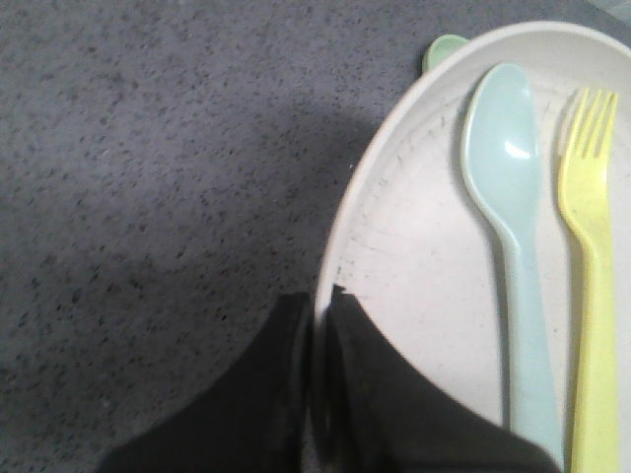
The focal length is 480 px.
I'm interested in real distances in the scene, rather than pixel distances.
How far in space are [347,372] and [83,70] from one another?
0.677 feet

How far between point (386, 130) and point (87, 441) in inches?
6.36

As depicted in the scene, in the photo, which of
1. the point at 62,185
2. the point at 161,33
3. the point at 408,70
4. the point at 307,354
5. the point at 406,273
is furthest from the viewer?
the point at 408,70

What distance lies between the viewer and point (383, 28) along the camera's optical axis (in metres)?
0.346

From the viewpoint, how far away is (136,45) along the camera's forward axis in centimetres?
24.5

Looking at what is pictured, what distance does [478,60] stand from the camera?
0.516 feet

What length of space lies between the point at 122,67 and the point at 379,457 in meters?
0.229

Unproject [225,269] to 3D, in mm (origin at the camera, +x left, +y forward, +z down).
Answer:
(44, 233, 26)

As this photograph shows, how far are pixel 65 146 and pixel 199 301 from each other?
0.295ft

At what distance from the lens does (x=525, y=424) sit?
0.563 feet

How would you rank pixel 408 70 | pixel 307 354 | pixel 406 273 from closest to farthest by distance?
1. pixel 307 354
2. pixel 406 273
3. pixel 408 70

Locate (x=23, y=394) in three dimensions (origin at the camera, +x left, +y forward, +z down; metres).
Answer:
(0.108, 0.179, 0.066)

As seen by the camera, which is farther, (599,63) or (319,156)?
(319,156)

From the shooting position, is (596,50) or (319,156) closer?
(596,50)

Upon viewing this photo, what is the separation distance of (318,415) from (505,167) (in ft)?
0.367

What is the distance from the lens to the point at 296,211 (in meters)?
0.264

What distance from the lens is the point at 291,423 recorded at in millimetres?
72

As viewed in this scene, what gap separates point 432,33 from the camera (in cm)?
37.1

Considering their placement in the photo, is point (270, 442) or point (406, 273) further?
point (406, 273)

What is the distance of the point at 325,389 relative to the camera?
0.363 ft

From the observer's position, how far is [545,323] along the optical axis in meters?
0.184

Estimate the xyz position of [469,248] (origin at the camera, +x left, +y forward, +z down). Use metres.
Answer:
(-0.054, 0.171, 0.012)

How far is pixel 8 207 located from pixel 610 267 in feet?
0.783
